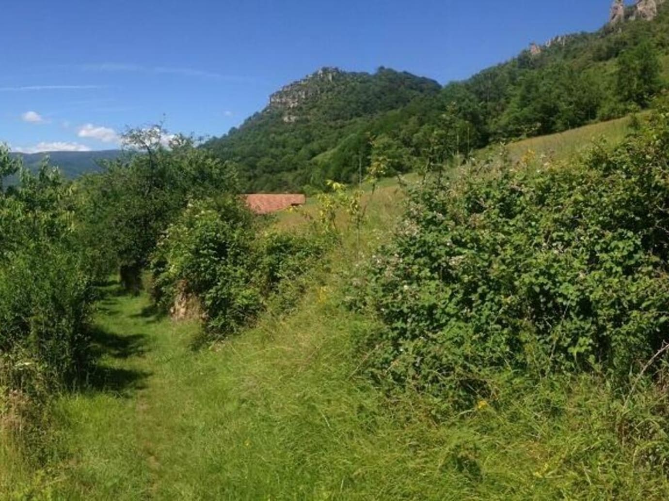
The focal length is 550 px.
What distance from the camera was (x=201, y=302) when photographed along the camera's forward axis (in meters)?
11.5

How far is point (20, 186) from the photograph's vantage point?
20.9 meters

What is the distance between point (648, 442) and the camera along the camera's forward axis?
129 inches

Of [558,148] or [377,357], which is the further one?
[558,148]

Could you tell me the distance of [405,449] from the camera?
4235 mm

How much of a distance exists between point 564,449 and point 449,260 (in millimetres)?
2098

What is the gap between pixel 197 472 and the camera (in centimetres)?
520

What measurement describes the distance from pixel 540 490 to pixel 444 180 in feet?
13.3

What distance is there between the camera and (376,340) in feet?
18.0

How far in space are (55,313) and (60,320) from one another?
134 millimetres

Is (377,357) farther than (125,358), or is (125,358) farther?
(125,358)

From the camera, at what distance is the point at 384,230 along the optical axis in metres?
7.42

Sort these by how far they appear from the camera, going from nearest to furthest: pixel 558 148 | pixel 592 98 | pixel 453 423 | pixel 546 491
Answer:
pixel 546 491 → pixel 453 423 → pixel 558 148 → pixel 592 98

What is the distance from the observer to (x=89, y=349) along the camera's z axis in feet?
28.3

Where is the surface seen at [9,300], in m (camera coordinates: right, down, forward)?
(-4.28, 0.66, 7.13)

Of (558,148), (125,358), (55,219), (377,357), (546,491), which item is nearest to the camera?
(546,491)

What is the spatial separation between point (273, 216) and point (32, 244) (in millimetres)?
6477

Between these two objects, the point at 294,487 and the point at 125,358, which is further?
the point at 125,358

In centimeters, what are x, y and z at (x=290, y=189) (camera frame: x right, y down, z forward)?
(-608, -843, 7586)

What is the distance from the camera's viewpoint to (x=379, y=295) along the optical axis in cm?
560

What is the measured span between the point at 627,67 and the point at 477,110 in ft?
130

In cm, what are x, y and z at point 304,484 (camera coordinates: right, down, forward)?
(-25, 195, 457)

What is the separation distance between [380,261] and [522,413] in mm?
2501
